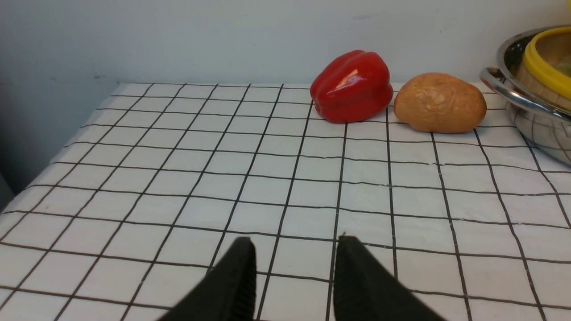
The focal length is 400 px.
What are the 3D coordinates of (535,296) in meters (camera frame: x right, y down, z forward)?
(0.169, 0.089, 0.275)

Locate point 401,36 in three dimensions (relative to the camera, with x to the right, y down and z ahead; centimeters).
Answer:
(14.3, -16.2, 50.8)

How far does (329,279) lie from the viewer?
293mm

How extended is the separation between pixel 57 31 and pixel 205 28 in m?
0.203

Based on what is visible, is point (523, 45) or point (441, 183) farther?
point (523, 45)

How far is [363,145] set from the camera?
42.9cm

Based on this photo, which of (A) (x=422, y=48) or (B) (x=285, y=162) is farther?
(A) (x=422, y=48)

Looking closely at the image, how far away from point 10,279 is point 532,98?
450 mm

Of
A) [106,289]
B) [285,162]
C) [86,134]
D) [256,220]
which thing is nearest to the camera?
[106,289]

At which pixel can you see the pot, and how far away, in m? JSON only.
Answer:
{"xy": [535, 120], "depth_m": 0.383}

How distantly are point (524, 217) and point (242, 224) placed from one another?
0.233 metres

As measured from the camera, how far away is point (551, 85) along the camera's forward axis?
0.370 m

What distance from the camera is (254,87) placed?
55.0 centimetres

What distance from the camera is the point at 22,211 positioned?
14.34 inches

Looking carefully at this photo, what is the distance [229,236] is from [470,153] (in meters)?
0.255

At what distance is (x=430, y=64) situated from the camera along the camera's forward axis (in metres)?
0.528

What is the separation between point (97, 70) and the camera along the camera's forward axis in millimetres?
574

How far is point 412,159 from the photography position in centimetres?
40.5
